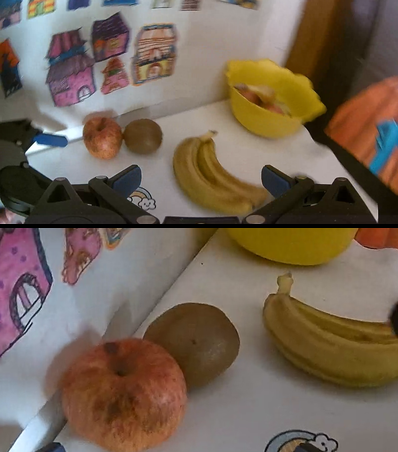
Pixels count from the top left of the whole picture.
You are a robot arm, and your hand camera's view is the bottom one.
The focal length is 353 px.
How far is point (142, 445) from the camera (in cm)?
17.9
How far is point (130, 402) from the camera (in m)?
0.166
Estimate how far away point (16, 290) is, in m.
0.149
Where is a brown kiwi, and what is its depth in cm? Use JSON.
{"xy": [194, 343], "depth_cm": 22.0}
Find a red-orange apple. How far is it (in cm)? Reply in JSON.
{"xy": [125, 395], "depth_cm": 16.6}
